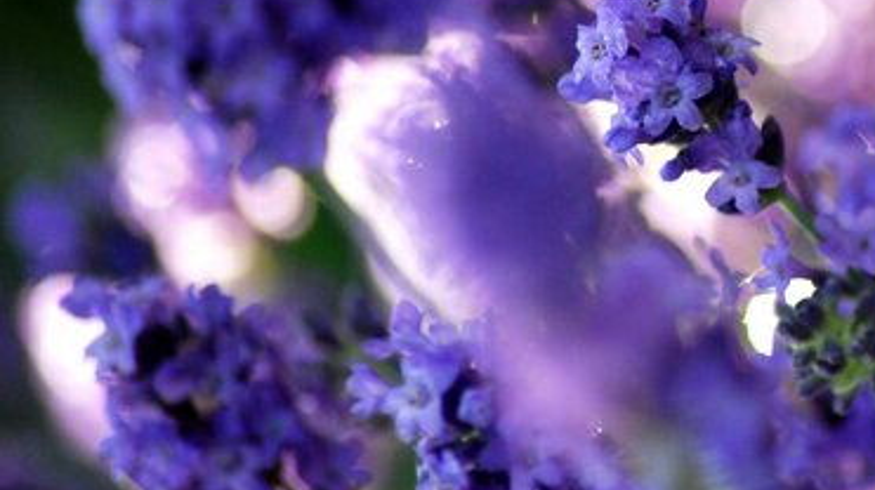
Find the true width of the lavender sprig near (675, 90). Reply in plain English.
To grasp the lavender sprig near (675, 90), the gripper must open about 0.7 inches.
